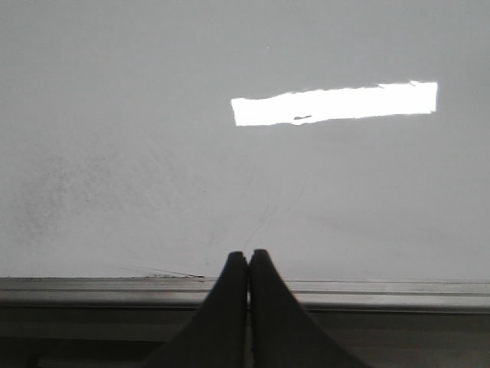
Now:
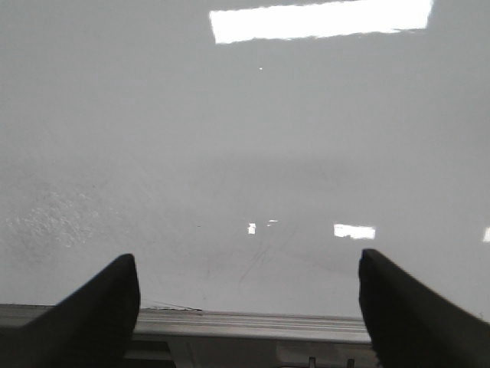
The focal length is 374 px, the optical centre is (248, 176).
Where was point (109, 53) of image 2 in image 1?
[130, 44]
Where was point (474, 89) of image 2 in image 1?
[469, 53]
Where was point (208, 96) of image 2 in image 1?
[218, 74]
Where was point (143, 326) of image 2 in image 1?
[141, 296]
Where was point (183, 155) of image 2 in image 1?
[192, 125]
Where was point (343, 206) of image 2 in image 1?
[350, 165]
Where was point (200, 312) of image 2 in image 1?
[202, 279]
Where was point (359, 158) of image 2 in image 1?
[363, 119]
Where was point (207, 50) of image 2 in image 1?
[218, 36]
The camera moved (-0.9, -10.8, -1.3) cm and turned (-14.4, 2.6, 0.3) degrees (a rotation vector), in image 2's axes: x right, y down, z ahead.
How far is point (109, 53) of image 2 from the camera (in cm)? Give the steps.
Same point in image 1: (130, 44)
Lens distortion: small
Without the rotation = (130, 44) rotated by (14.4, -2.6, -0.3) degrees = (92, -78)
Disparity in y = -78 - 53 = -131 px
Pixels from centre = -78 - 176 = -254 px
Depth = (focal length · move down - pixels from centre · move ahead) / disparity = (374 · (-10.8) - (-254) · (-1.3)) / (-131) = (-4039.2 - 330.2) / (-131) = -4369.4 / (-131) = 33.4 cm
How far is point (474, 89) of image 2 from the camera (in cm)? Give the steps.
Same point in image 1: (469, 53)
Lens distortion: small
Without the rotation = (469, 53) rotated by (14.4, -2.6, -0.3) degrees = (471, -59)
Disparity in y = -59 - 89 = -148 px
Pixels from centre = -59 - 176 = -235 px
Depth = (focal length · move down - pixels from centre · move ahead) / disparity = (374 · (-10.8) - (-235) · (-1.3)) / (-148) = (-4039.2 - 305.5) / (-148) = -4344.7 / (-148) = 29.4 cm
